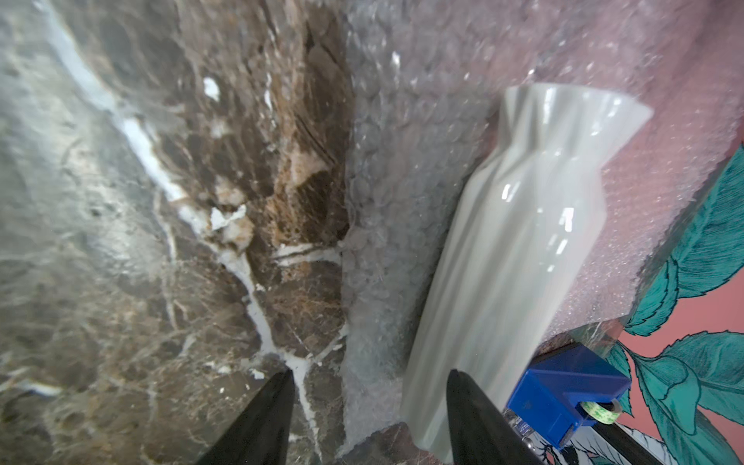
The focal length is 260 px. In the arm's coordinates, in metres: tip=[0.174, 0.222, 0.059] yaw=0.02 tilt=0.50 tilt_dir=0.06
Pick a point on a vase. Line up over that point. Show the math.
Vase: pixel (523, 241)
Where the gripper would land: (325, 307)
Gap right in the picture ≈ 0.073 m
Gap up in the picture ≈ 0.039 m
Picture right, in the arm's axes = (cos(yaw), sin(yaw)) = (cos(0.02), sin(0.02)) = (1.000, 0.020)
Picture up, in the arm's axes = (-sin(yaw), cos(yaw)) = (-0.020, 1.000)
Move = gap right × picture right + gap up × picture up = 0.073 × (1.000, 0.020) + 0.039 × (-0.020, 1.000) = (0.072, 0.040) m
New position = tip + move = (0.174, 0.222) + (0.072, 0.040) = (0.246, 0.262) m
Length of the move = √(0.072² + 0.040²) = 0.082 m
Lined up to begin with (within 0.02 m)? 0.082 ≥ 0.02, so no
